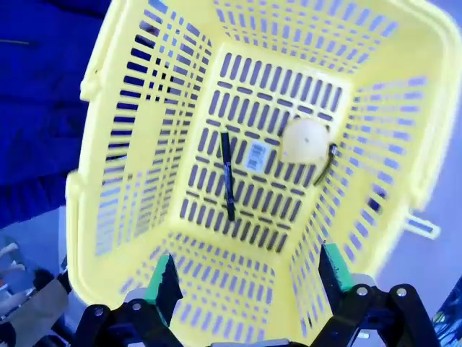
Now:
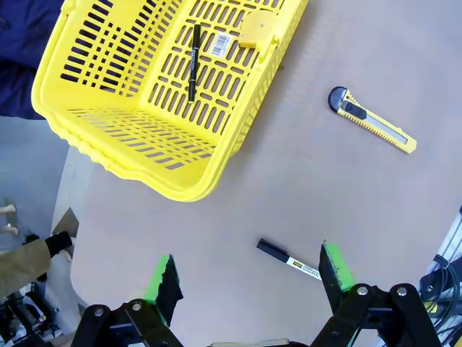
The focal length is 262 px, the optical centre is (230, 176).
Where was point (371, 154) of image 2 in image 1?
[402, 246]
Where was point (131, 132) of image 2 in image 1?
[201, 303]
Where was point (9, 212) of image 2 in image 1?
[12, 250]
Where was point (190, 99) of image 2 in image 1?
[229, 218]
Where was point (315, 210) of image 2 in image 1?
hidden
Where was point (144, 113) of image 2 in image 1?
[183, 240]
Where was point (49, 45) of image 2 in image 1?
[71, 237]
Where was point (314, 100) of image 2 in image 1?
hidden
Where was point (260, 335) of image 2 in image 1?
out of view
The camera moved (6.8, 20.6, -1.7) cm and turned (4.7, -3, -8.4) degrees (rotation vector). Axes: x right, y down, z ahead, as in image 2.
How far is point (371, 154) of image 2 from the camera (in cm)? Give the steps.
In image 1: (402, 246)
Lens distortion: too large to triangulate
Estimated depth ≈ 32.6 cm
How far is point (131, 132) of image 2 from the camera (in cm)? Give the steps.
In image 1: (201, 303)
Lens distortion: too large to triangulate
Estimated depth ≈ 27.3 cm
